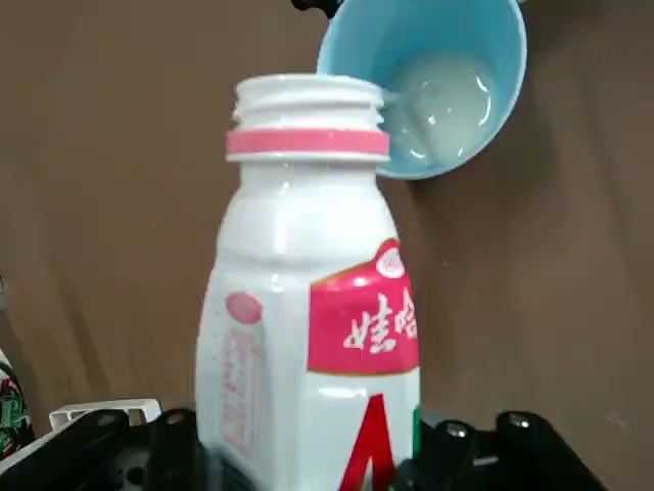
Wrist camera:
**Report the depth value at the tipped bottle near (312, 338).**
84mm

**Looking at this photo, is pixel (530, 100) or pixel (355, 31) farther from where the picture was taken?**
pixel (530, 100)

**Pixel (546, 237) is how far from the camera?**
208mm

**What's the length of the vector from pixel (355, 31) to the tipped bottle near (312, 338)?**
135mm

**Work out how far pixel (226, 332) is from the camera's viewpoint.**
91mm

**Determine the distance from pixel (290, 86) to pixel (546, 237).**
175mm

